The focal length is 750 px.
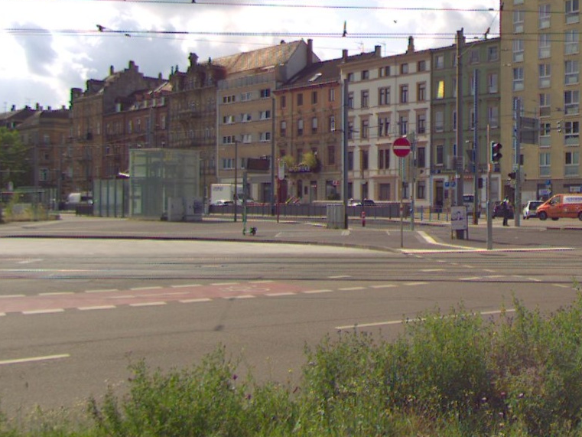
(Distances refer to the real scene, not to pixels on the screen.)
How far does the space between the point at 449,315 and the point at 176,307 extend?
3.60 metres

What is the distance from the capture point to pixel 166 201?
4642 centimetres

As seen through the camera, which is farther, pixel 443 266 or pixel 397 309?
pixel 443 266

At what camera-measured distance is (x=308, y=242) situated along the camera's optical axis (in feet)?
76.1

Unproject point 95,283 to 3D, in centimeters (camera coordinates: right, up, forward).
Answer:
(-317, -102, 1322)

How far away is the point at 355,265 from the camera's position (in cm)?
1575

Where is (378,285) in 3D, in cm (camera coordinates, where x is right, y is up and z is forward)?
(148, -107, 1260)

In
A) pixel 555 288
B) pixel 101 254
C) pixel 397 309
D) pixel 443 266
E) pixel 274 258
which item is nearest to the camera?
pixel 397 309

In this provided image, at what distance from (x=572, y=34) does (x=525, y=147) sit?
11.0m

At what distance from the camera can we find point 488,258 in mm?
17463

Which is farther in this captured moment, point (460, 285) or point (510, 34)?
point (510, 34)

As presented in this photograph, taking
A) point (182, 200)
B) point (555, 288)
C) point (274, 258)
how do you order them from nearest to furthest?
point (555, 288), point (274, 258), point (182, 200)

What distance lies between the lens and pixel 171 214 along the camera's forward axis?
46324 millimetres

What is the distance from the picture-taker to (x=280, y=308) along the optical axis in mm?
10178

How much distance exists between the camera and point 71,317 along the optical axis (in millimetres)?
9710

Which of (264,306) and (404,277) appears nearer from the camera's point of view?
(264,306)

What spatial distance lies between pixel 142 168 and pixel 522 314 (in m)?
40.0

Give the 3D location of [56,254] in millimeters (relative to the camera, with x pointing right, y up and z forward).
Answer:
(-5581, -821, 19501)

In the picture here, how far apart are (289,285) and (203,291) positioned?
5.01 ft

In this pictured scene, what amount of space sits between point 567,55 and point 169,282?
6097 cm

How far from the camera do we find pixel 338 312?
9741 millimetres

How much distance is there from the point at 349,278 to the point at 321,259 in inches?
152

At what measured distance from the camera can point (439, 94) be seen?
3070 inches
